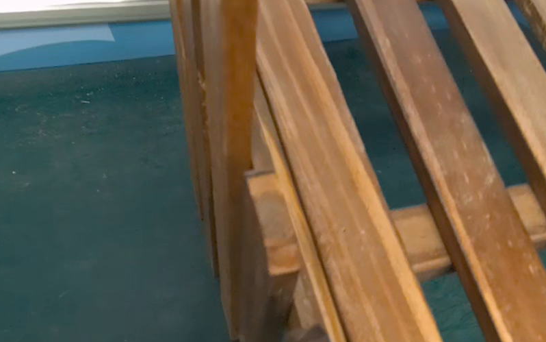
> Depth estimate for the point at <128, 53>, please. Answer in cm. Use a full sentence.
From the viewpoint of this photo, the point at <128, 53> is 34.9 cm away.
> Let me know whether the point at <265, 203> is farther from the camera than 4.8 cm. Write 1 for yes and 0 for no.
1
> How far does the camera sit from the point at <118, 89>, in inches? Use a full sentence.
The distance from the camera to the point at <118, 89> is 13.3 in.
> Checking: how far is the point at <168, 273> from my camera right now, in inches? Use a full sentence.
The point at <168, 273> lies at roughly 10.6 in from the camera.
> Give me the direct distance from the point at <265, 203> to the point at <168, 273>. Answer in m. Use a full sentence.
The straight-line distance between the point at <265, 203> and the point at <168, 273> is 0.174 m.
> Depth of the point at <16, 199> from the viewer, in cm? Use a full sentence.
In camera coordinates, the point at <16, 199> has a depth of 28.8 cm.
